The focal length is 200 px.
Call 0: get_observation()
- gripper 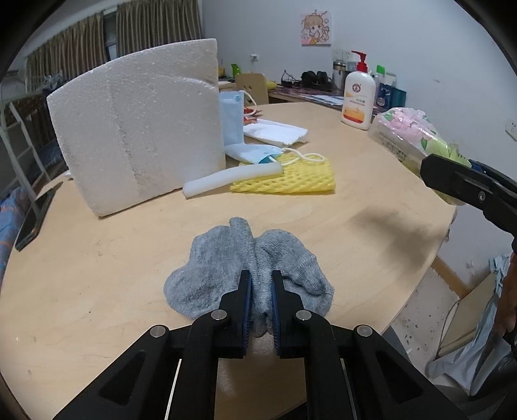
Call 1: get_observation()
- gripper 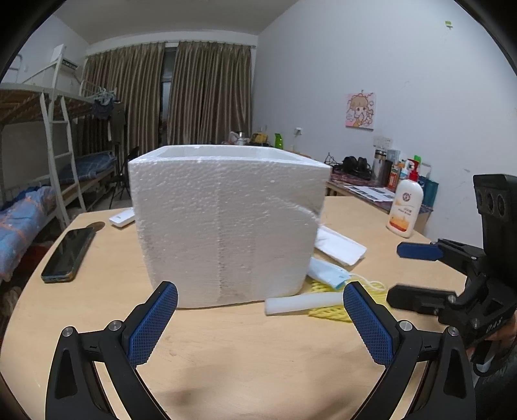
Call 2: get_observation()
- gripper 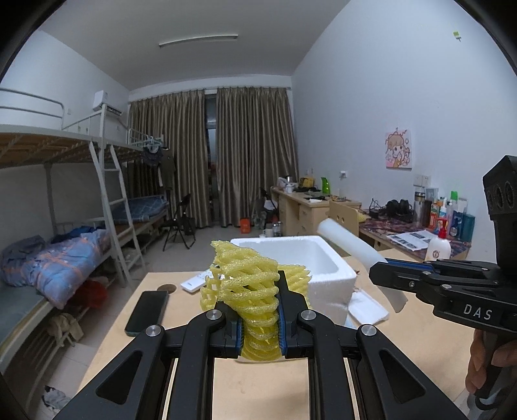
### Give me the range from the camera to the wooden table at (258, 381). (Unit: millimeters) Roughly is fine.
230 millimeters

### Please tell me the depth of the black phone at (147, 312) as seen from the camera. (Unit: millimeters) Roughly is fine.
363 millimeters

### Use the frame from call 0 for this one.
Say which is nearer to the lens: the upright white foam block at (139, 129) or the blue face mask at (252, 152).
the upright white foam block

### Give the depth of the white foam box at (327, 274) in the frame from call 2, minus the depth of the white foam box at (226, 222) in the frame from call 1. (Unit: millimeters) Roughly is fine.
76 millimeters

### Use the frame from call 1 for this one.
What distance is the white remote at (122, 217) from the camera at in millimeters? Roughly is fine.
349 millimeters

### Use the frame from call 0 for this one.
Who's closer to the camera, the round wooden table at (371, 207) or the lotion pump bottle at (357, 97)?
the round wooden table

